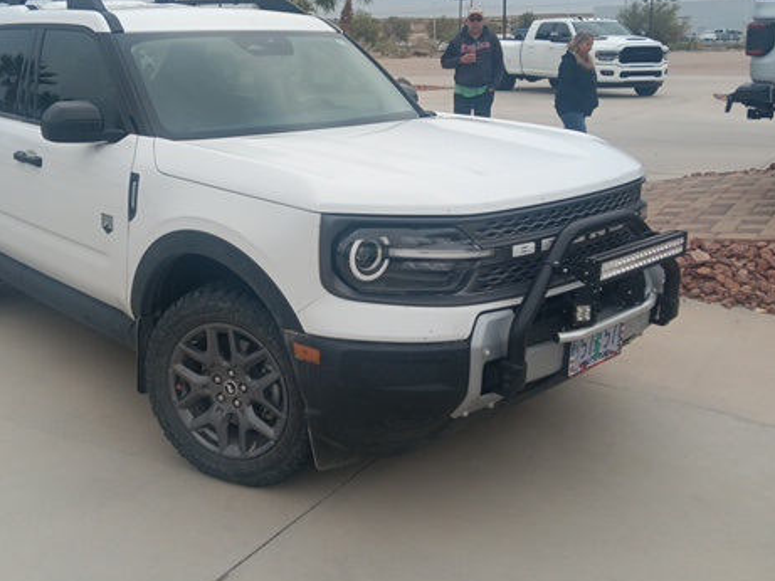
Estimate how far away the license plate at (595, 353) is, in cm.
257.1
